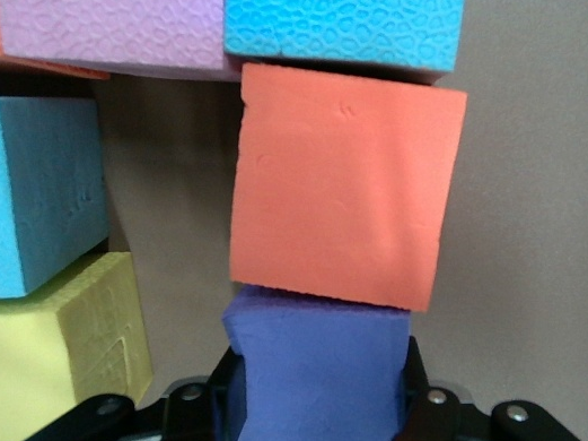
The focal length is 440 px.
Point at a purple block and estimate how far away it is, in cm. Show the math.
Pixel: (316, 382)
Opposite edges: (246, 379), (401, 379)
Size in pixels = 401 - 246 = 155 px
True size ≈ 4.9 cm
Depth = focal length · true size / size in pixels = 440 · 4.9 / 155 = 13.9 cm
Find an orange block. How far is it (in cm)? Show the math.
Pixel: (344, 196)
Opposite edges: (324, 296), (356, 77)
Size in pixels = √((356 - 324)² + (296 - 77)²) = 221 px
True size ≈ 6.0 cm
Depth = focal length · true size / size in pixels = 440 · 6.0 / 221 = 11.9 cm
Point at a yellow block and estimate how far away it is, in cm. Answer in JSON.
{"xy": [63, 354], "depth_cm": 13.6}
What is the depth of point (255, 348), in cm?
13.5
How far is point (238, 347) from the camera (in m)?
0.135
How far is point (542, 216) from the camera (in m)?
0.173
